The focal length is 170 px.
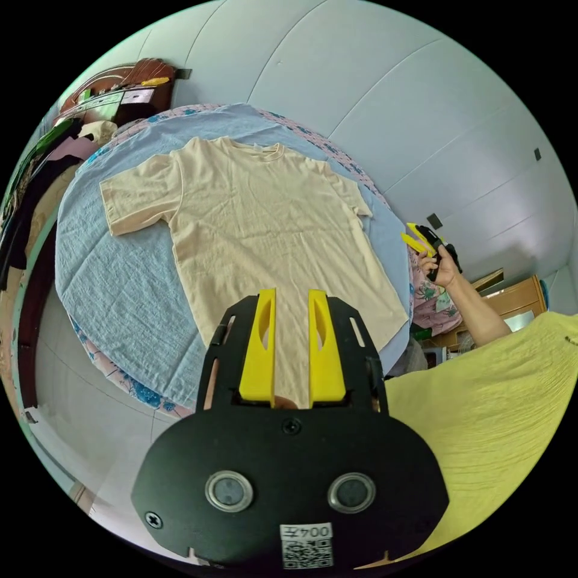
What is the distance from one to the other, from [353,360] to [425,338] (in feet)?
8.709

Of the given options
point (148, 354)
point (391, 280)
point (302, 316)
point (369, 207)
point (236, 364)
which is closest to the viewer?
point (236, 364)

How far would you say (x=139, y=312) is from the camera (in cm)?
21.9

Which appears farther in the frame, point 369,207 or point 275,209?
point 369,207

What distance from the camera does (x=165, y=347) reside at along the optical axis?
0.744 ft

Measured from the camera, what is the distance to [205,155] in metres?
0.347

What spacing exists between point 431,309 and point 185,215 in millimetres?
1901

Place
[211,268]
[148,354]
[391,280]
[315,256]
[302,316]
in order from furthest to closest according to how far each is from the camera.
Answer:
[391,280] → [315,256] → [302,316] → [211,268] → [148,354]

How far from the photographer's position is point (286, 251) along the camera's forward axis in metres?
0.393

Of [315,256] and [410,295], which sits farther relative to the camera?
[410,295]

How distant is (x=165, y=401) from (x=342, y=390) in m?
0.301

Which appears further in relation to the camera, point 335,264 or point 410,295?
point 410,295

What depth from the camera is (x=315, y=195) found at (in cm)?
51.9

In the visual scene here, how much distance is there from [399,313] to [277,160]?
27.54 inches

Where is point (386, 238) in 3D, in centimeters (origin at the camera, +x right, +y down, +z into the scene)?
(42.9, -25.1, 67.4)

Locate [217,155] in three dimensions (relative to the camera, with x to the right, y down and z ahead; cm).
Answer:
(-21.9, -41.0, 37.1)

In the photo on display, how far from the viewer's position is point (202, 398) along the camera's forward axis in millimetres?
57

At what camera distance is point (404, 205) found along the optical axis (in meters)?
1.154

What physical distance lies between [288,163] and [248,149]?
0.496 ft

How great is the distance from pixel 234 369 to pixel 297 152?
801 mm

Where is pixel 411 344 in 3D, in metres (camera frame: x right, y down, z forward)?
(1.088, 0.457, 1.277)

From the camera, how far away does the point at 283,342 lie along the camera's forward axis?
0.325 m

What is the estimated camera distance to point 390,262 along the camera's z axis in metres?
0.620
